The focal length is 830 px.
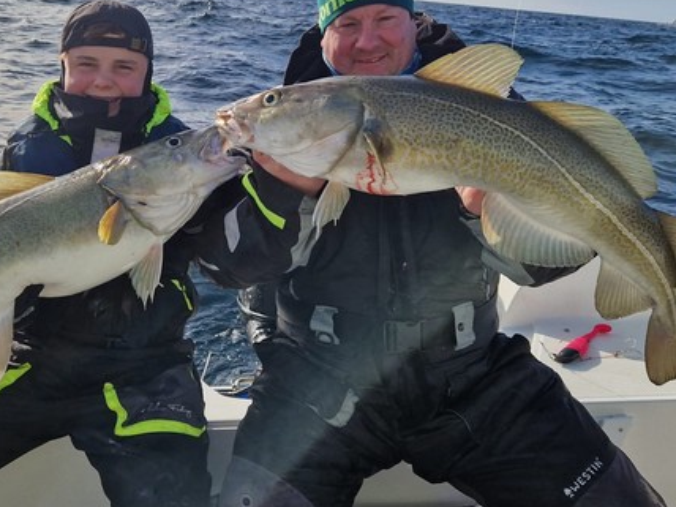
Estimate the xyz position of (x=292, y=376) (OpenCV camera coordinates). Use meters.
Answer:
(-0.18, 0.48, 3.27)

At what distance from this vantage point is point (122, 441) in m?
3.03

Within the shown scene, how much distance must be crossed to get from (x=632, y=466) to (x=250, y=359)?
3077 mm

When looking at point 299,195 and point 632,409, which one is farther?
point 632,409

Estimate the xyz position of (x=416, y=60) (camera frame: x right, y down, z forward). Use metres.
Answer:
(0.34, -0.86, 3.71)

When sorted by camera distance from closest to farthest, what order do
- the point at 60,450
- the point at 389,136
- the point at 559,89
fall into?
the point at 389,136
the point at 60,450
the point at 559,89

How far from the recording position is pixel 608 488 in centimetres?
311

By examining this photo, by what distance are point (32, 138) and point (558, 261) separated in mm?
2166

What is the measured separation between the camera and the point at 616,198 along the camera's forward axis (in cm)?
282

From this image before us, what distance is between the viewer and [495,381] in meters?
3.30

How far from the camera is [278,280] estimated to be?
345cm

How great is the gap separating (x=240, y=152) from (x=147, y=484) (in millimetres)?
1234

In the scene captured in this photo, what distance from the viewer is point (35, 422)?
3068mm

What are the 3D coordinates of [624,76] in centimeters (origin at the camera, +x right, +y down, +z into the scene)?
(857, -539, 2616)

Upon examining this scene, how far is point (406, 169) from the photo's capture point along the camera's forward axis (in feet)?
8.77

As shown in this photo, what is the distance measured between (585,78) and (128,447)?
23.9 meters

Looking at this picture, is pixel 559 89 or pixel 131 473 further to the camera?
pixel 559 89

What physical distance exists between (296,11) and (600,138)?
52617 mm

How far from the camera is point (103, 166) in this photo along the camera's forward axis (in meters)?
2.94

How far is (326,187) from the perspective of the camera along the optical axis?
9.33 feet

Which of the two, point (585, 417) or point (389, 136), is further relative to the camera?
point (585, 417)

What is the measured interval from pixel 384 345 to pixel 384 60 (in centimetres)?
122

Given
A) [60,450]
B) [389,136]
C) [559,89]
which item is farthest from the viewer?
[559,89]
